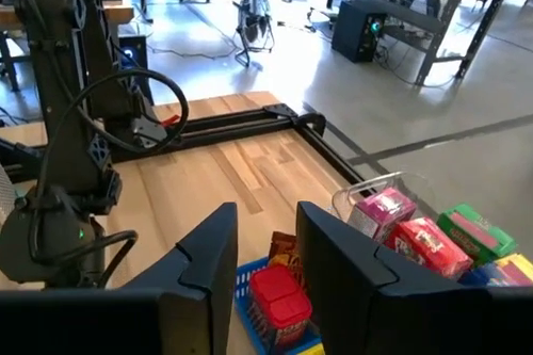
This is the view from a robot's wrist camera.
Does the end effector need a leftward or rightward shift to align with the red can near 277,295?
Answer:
Right, as far as I can tell.
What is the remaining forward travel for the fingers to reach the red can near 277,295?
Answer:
It's 7 in.
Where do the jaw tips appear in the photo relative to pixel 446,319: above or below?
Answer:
The jaw tips appear above pixel 446,319 in the photo.
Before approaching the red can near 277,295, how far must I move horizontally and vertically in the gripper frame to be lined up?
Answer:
The gripper should go 1 in to the right and 8 in down.
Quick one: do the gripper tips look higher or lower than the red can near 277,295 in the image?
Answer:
The gripper tips are higher in the image.
